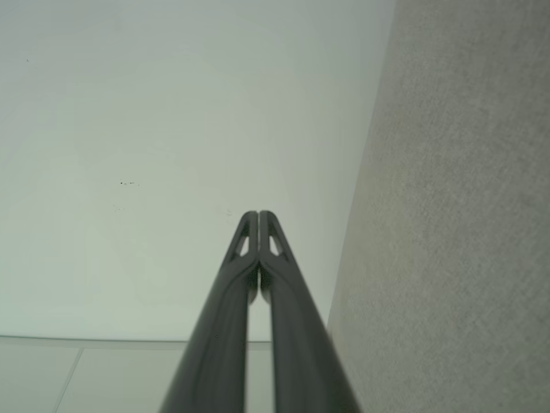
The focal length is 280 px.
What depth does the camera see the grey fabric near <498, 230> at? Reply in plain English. It's roughly 16.7 cm from the lens.
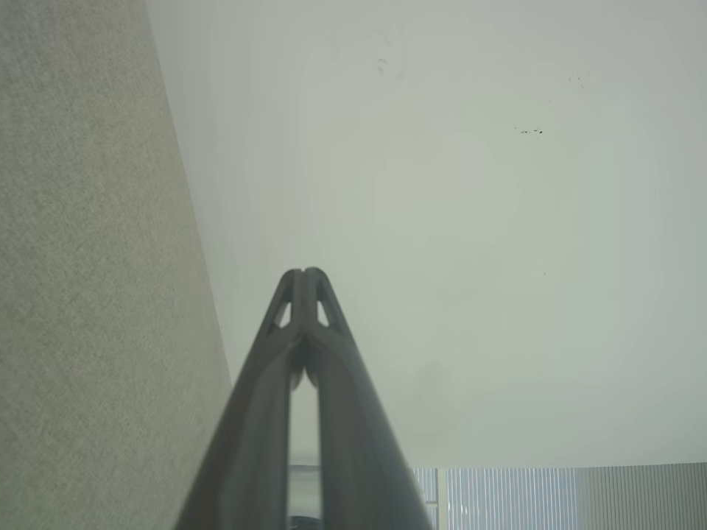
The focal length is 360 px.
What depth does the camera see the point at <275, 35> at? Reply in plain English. It's roughly 48.2 cm from the lens.
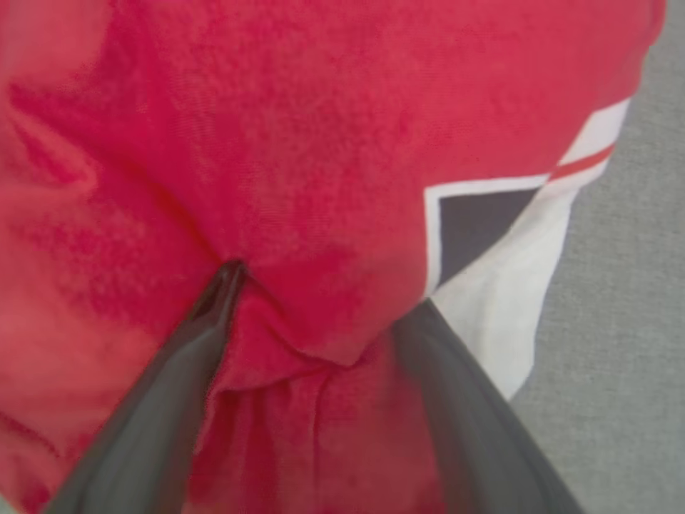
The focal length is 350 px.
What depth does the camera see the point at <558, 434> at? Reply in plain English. It's roughly 11.7 cm from the lens.
